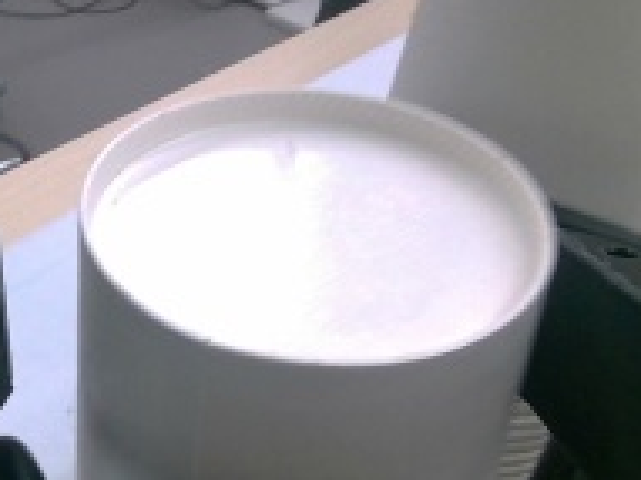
How far off is pixel column 407, row 327 from whoever took this picture in m? Answer in JSON. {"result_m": 0.075}
For this image, determine the depth of pixel column 320, row 404. (Unit: m) Answer in JSON. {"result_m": 0.070}
Depth to pixel column 558, row 193, please. (Unit: m) Answer in JSON. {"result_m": 0.148}
How far do you reckon pixel column 132, row 340 is from pixel column 407, row 327 in m? Answer in JSON. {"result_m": 0.028}
